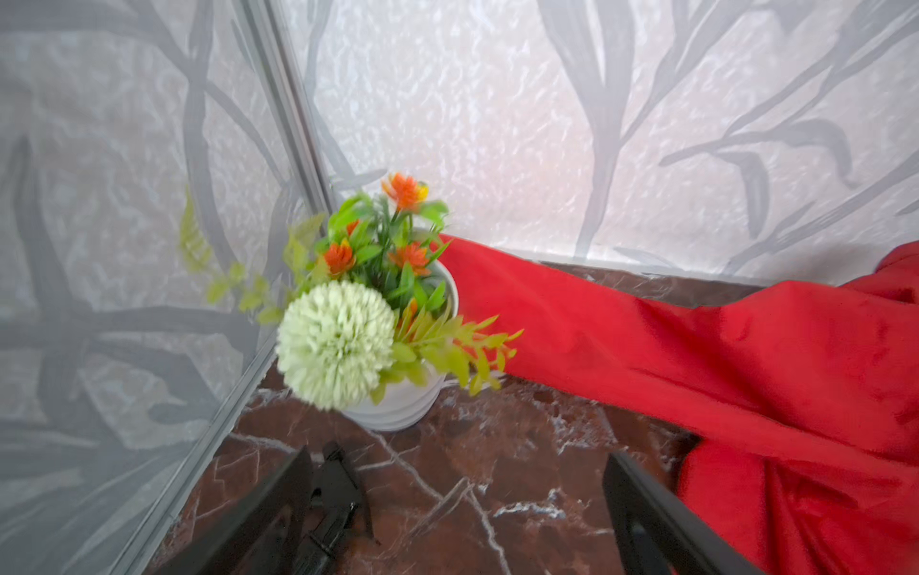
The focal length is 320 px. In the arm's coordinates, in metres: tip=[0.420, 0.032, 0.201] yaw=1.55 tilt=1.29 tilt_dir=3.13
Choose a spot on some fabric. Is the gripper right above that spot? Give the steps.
Fabric: at (786, 372)
Spot straight below the gripper: below the image
Error right in the image: about 0.264 m
Error up in the image: about 0.110 m
Image right, in the arm's axes = (cos(yaw), sin(yaw)) = (cos(1.55), sin(1.55)) = (0.021, 1.000)
Image up, in the arm's axes = (-sin(yaw), cos(yaw)) = (-1.000, 0.021)
Move = error right * image right + error up * image up = 0.264 * (0.021, 1.000) + 0.110 * (-1.000, 0.021) = (-0.104, 0.266) m
Goal = tip + move = (0.420, 0.032) + (-0.104, 0.266) = (0.316, 0.298) m
Length of the move = sqrt((-0.104)^2 + 0.266^2) = 0.286 m
Lined up (within 0.02 m)? 0.286 >= 0.02, so no
